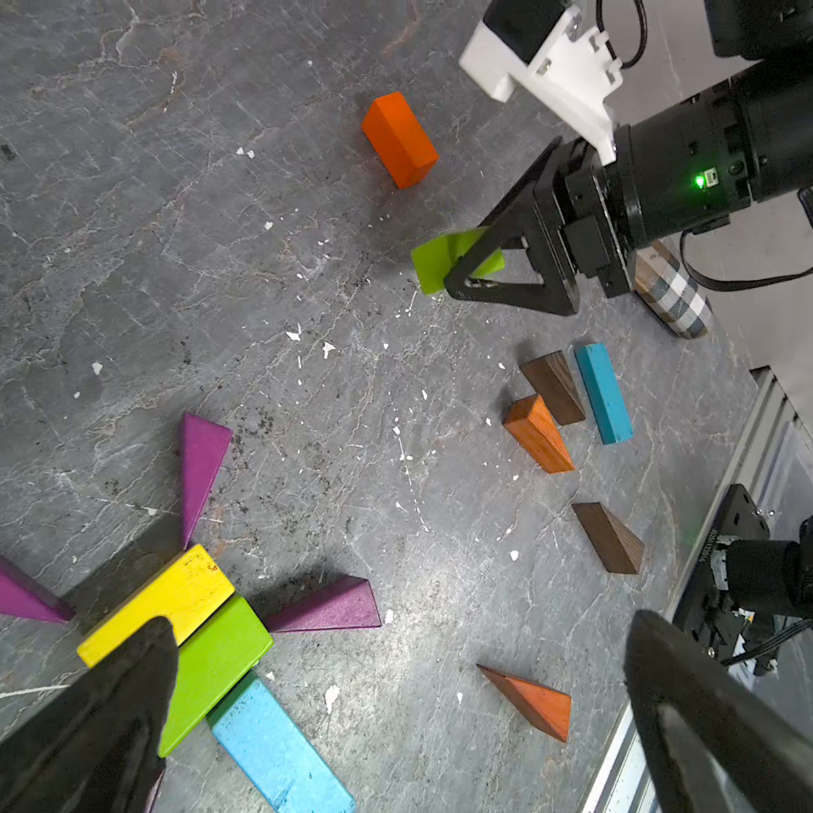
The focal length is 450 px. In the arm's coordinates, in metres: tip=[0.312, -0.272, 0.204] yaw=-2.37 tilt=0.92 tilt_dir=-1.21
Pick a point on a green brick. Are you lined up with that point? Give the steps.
Green brick: pixel (224, 648)
Where the gripper would land, going straight down: (243, 597)
Error right in the picture ≈ -0.011 m
Error up in the picture ≈ -0.019 m
Picture right, in the arm's axes = (cos(yaw), sin(yaw)) = (cos(-2.37), sin(-2.37)) = (-0.717, -0.697)
Picture up, in the arm's axes = (-sin(yaw), cos(yaw)) = (0.697, -0.717)
Move = error right × picture right + error up × picture up = -0.011 × (-0.717, -0.697) + (-0.019) × (0.697, -0.717) = (-0.005, 0.021) m
Goal = tip + move = (0.312, -0.272) + (-0.005, 0.021) = (0.307, -0.251) m
Distance to move = √((-0.005)² + 0.021²) = 0.022 m
Lined up (within 0.02 m)? 0.022 ≥ 0.02, so no
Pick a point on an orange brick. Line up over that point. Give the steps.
Orange brick: pixel (391, 128)
Where the gripper would land, going straight down: (243, 597)
Error right in the picture ≈ 0.069 m
Error up in the picture ≈ 0.313 m
Picture right, in the arm's axes = (cos(yaw), sin(yaw)) = (cos(-2.37), sin(-2.37)) = (-0.717, -0.697)
Picture up, in the arm's axes = (-sin(yaw), cos(yaw)) = (0.697, -0.717)
Move = error right × picture right + error up × picture up = 0.069 × (-0.717, -0.697) + 0.313 × (0.697, -0.717) = (0.169, -0.273) m
Goal = tip + move = (0.312, -0.272) + (0.169, -0.273) = (0.481, -0.545) m
Distance to move = √(0.169² + (-0.273)²) = 0.321 m
Lined up already (within 0.02 m)? 0.321 ≥ 0.02, so no
